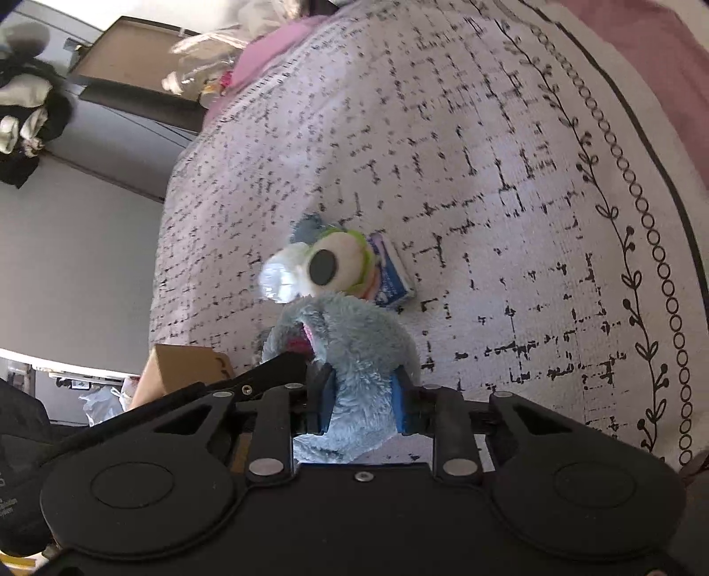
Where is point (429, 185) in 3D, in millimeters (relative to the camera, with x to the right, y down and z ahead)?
(51, -82, 243)

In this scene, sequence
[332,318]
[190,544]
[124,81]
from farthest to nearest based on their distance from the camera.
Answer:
[124,81]
[332,318]
[190,544]

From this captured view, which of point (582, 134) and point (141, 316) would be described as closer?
point (582, 134)

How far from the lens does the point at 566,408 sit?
162mm

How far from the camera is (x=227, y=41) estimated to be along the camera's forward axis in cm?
54.6

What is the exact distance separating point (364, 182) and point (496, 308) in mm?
158

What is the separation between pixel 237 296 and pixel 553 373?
33.6cm

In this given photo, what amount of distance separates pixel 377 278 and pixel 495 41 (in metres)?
0.264

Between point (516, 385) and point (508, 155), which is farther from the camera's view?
point (508, 155)

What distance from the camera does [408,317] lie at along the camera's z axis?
0.234m

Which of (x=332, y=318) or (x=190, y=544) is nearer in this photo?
(x=190, y=544)

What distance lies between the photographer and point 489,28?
24.1 centimetres

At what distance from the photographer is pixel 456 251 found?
22.3 centimetres

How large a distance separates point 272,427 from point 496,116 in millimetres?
262

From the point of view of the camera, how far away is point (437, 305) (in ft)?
0.733

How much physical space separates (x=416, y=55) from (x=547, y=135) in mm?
177

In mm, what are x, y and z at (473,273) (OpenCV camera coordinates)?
(74, -13, 214)

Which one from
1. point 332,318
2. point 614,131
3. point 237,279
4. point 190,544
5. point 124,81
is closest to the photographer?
point 190,544

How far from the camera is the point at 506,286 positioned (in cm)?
20.0

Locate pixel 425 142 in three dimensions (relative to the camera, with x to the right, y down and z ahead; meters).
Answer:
(0.052, -0.125, 0.253)

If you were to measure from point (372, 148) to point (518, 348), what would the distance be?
0.210 metres

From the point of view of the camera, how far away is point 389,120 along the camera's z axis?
278 mm

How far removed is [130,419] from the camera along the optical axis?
0.084 meters
